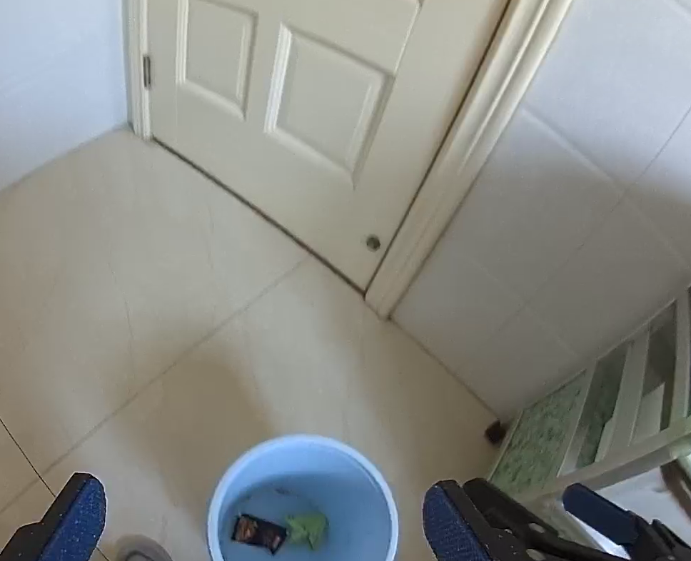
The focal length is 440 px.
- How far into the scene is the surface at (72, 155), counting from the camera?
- Depth: 76.7 centimetres.
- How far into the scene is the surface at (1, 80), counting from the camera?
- Depth: 54.4 centimetres.
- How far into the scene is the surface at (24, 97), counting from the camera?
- Depth: 60.7 centimetres.
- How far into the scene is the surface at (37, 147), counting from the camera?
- Depth: 70.7 centimetres.
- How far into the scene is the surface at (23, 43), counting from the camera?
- Depth: 52.8 centimetres.
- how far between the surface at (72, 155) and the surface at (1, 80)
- 24.7 centimetres
